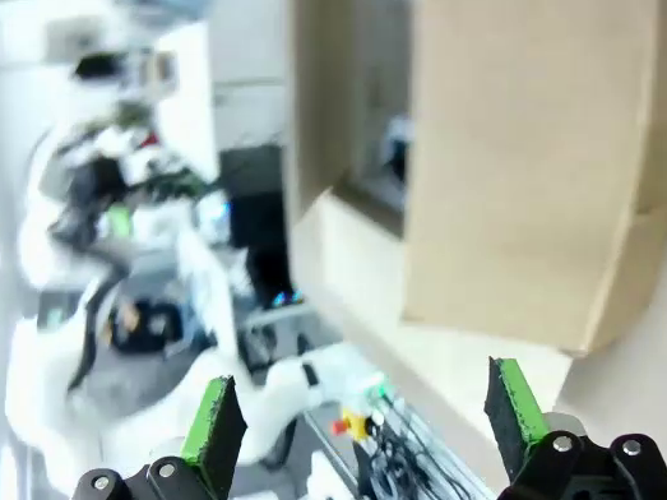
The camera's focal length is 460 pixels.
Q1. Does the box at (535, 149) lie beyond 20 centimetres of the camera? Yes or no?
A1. Yes

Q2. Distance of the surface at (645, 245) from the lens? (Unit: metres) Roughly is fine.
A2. It's about 0.25 metres away.

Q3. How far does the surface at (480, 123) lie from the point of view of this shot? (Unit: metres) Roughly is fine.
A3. Somewhere near 0.26 metres.

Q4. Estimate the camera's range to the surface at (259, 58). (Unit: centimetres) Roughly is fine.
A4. Around 304 centimetres.

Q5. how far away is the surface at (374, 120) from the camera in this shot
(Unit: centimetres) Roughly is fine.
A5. Depth: 52 centimetres.

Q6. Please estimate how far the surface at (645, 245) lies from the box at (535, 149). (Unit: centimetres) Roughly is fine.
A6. They're about 10 centimetres apart.

